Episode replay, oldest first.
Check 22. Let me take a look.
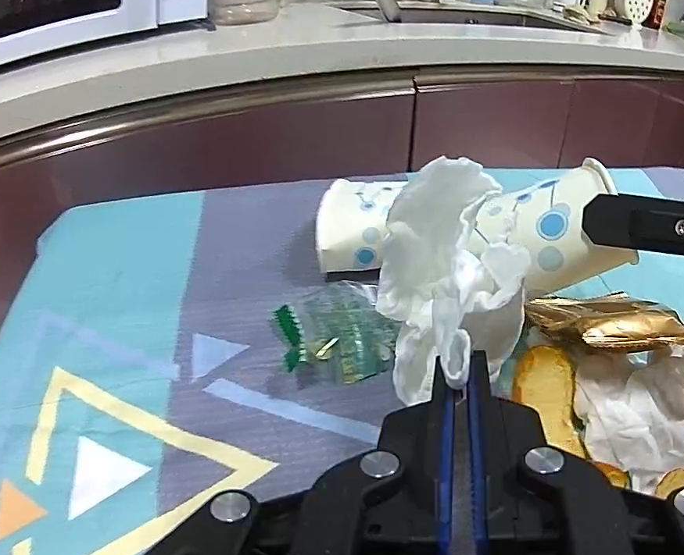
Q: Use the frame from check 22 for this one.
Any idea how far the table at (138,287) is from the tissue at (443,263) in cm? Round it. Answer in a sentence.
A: The tissue at (443,263) lies at a distance from the table at (138,287) of about 23 centimetres.
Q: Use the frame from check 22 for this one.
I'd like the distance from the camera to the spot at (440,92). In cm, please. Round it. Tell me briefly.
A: The spot at (440,92) sits 64 centimetres from the camera.
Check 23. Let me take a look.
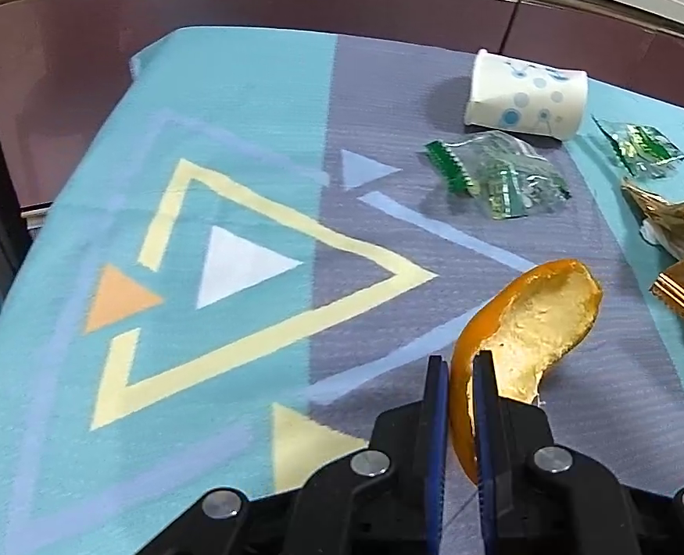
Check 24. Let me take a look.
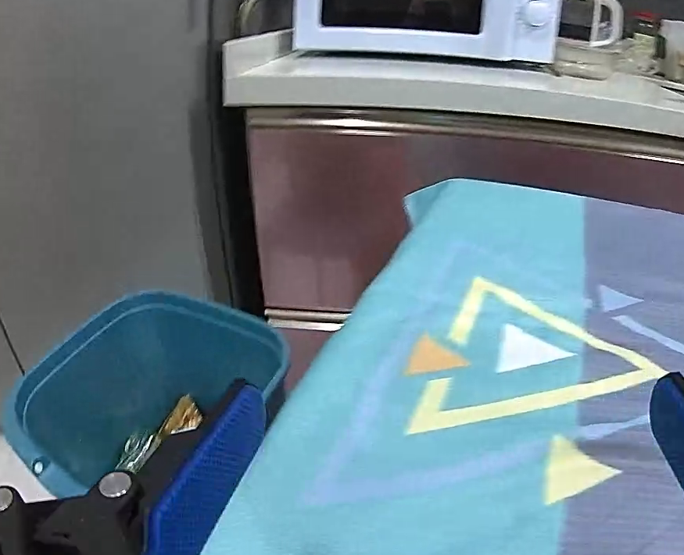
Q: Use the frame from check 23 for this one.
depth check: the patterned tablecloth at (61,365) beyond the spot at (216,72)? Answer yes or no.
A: no
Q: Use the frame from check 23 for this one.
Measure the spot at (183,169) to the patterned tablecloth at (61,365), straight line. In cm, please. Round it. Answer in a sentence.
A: The spot at (183,169) and the patterned tablecloth at (61,365) are 12 centimetres apart.
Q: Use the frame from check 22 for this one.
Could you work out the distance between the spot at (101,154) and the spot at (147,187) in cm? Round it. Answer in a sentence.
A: Taking depth into account, the spot at (101,154) and the spot at (147,187) are 7 centimetres apart.
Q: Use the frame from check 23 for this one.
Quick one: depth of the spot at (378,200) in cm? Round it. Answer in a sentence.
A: The camera sees the spot at (378,200) at a depth of 24 centimetres.
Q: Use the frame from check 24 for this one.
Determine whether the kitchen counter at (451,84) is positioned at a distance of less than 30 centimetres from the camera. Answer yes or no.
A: no
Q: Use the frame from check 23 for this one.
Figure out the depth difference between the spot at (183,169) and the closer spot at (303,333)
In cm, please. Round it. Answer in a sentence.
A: How much farther the spot at (183,169) is than the spot at (303,333) from the camera: 5 centimetres.
